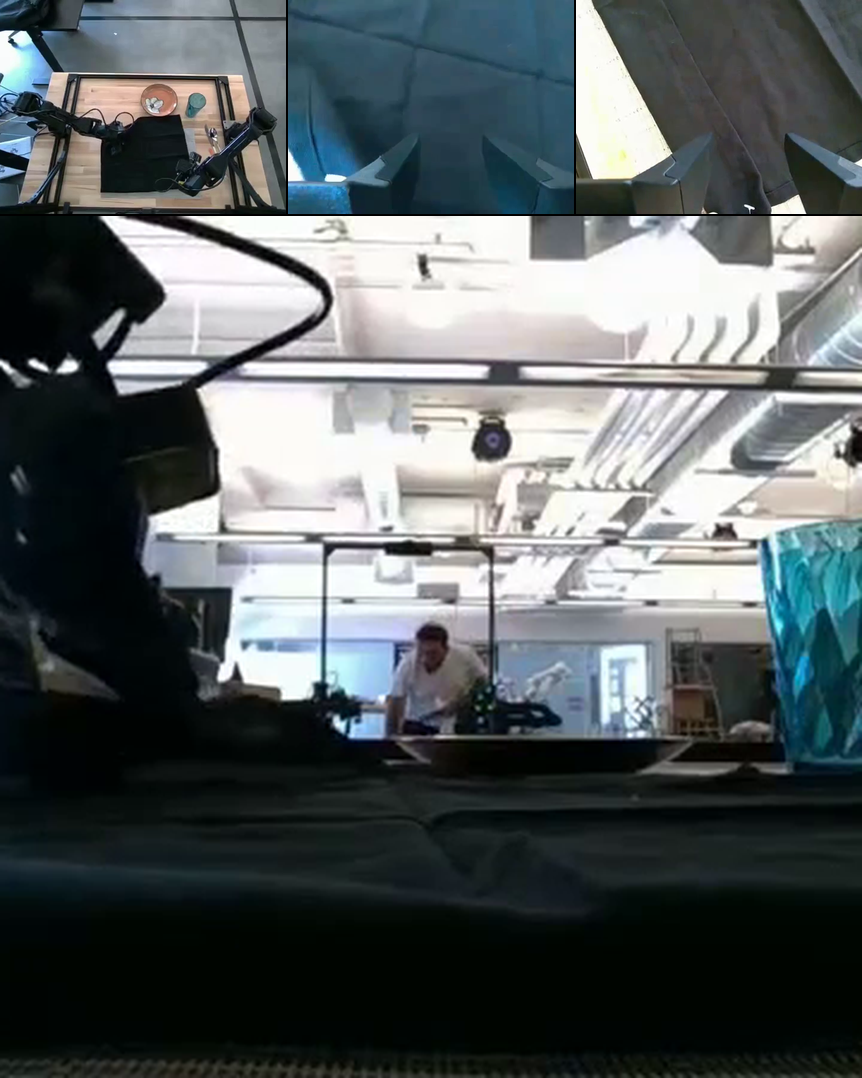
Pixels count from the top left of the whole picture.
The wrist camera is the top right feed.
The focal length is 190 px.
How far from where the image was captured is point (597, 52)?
197 mm

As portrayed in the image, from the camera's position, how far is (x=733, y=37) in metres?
0.177

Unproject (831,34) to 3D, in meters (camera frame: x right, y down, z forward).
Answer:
(0.100, -0.064, 0.165)

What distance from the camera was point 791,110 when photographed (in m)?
0.169

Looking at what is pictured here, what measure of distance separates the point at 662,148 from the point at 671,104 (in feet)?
0.139

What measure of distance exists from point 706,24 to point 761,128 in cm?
10.9

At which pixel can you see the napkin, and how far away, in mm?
(714, 77), 180 mm

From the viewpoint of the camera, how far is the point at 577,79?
0.652ft

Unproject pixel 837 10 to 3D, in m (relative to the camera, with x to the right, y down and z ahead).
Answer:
(0.106, -0.086, 0.165)

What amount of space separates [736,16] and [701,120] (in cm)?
10.1

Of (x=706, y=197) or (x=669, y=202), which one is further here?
(x=706, y=197)

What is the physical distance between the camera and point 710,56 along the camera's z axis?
0.180 meters

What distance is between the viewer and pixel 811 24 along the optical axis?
0.167 meters

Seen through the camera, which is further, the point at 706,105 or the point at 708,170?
the point at 706,105

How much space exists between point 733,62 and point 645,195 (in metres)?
0.153

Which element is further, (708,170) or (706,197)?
(706,197)

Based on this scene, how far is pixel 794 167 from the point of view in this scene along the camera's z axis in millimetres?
89

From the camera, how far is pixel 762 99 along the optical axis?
173 mm
